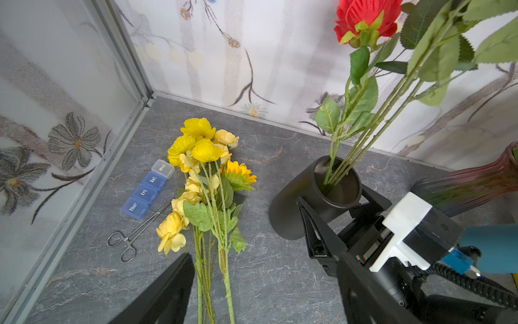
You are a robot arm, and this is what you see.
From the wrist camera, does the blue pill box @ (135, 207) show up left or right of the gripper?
left
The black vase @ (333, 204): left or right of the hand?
right
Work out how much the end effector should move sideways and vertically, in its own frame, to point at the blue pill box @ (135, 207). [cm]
24.2 left, 14.2 down
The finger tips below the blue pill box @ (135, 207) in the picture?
yes
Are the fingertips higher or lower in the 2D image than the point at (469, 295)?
higher
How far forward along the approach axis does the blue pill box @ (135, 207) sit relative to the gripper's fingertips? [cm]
20.7
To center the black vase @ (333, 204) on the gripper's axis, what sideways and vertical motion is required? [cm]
8.4 right, 5.4 down
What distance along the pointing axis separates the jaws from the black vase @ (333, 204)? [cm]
10.9
